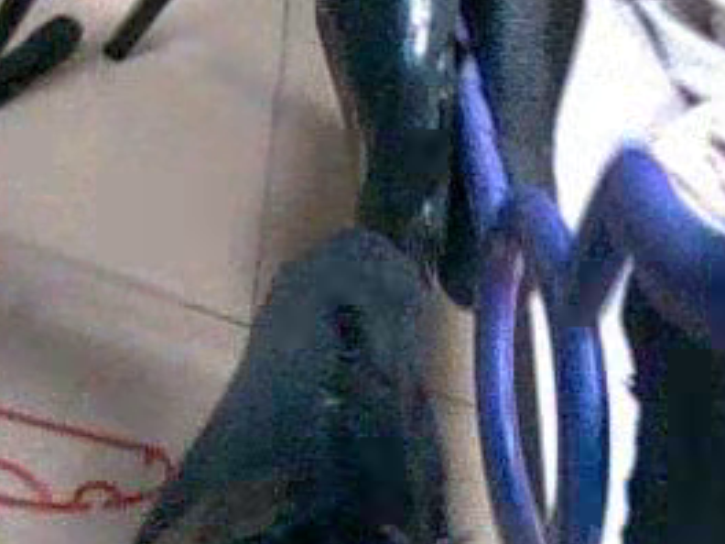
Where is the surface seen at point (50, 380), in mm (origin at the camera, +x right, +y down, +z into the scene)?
(-278, 96, 1025)

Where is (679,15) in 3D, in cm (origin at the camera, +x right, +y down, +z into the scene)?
(15.0, -12.2, 51.3)

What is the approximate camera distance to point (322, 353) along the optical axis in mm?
76

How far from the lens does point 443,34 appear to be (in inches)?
5.55

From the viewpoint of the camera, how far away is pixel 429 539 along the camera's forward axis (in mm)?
71

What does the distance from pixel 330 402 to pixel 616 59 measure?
43.4cm

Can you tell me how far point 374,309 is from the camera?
8.0 centimetres

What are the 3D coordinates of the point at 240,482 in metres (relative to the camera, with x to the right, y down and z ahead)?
(-0.007, 0.012, 0.067)

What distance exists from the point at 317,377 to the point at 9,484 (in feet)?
3.13

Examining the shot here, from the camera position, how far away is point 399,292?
8.3 cm

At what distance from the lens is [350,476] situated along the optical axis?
0.07 m

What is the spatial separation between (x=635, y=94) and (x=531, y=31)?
33.7 centimetres

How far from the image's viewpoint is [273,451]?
0.07 metres

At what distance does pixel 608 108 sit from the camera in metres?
0.46

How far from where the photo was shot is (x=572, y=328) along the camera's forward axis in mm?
90
